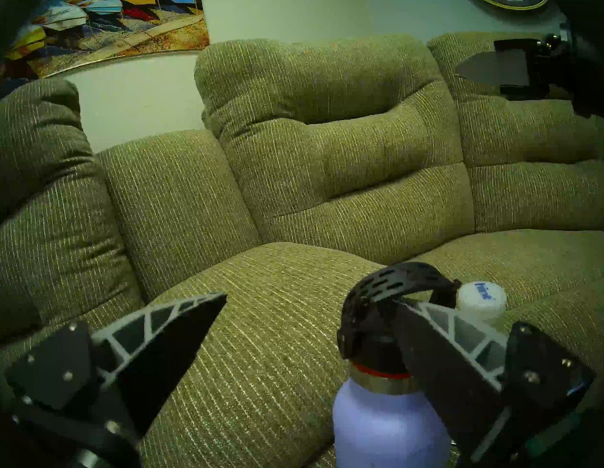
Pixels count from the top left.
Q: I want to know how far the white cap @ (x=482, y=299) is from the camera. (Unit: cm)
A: Roughly 15.3 centimeters
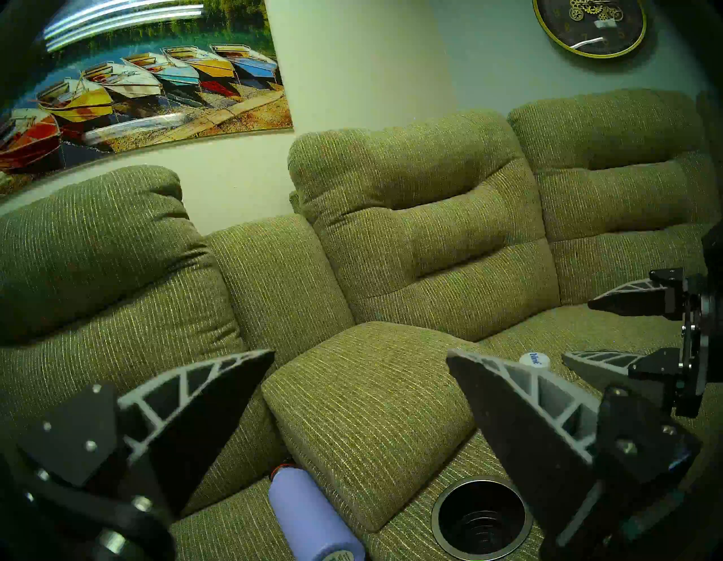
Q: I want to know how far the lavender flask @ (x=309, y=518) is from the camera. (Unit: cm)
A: Roughly 28.5 centimeters
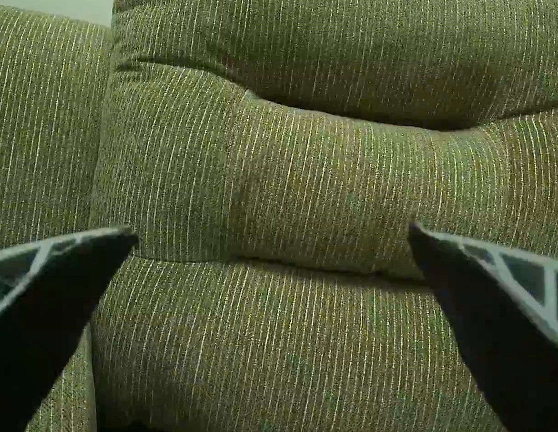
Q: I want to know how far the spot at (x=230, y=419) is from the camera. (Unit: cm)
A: Roughly 50.4 centimeters
